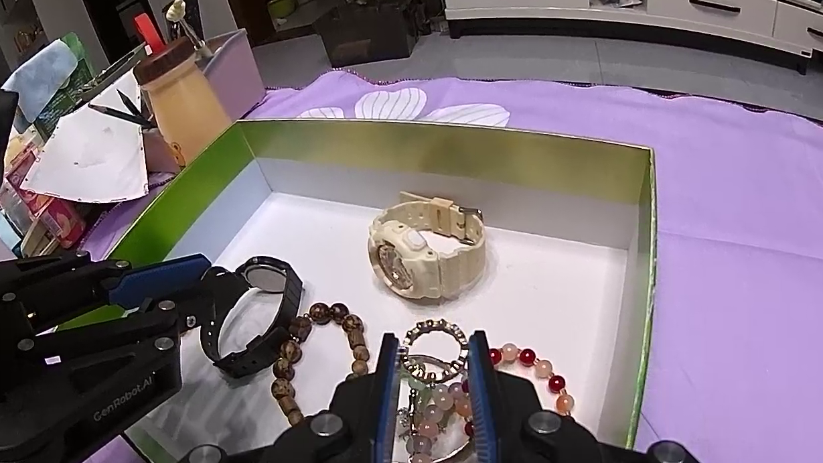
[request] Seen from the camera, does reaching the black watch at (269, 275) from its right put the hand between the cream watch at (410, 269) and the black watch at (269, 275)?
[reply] yes
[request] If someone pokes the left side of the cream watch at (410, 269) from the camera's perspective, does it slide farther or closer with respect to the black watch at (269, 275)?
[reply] farther
